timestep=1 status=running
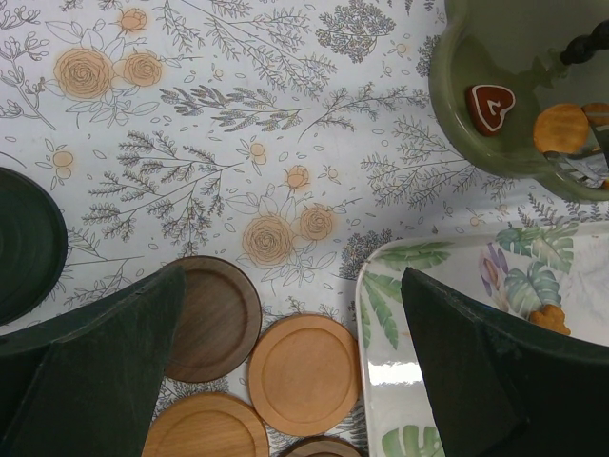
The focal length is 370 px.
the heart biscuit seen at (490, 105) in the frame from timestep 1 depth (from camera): 0.330 m
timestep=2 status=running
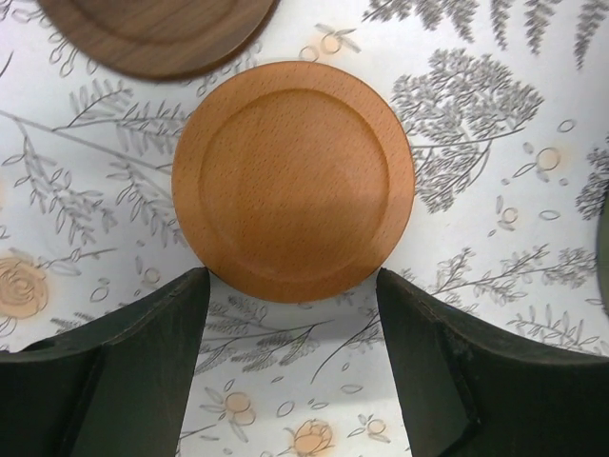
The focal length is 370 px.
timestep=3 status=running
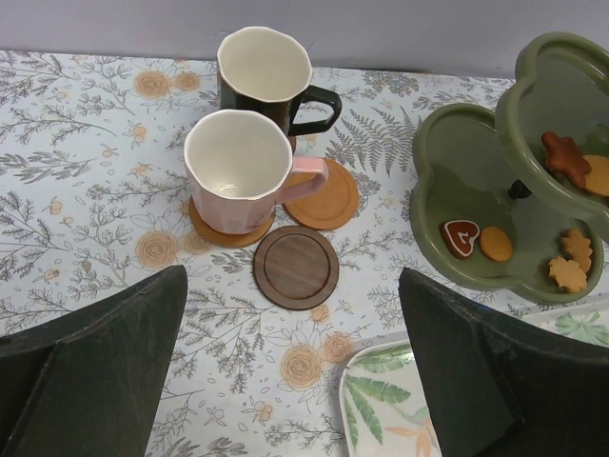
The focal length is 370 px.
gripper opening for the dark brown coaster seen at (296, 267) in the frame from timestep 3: 0.090 m
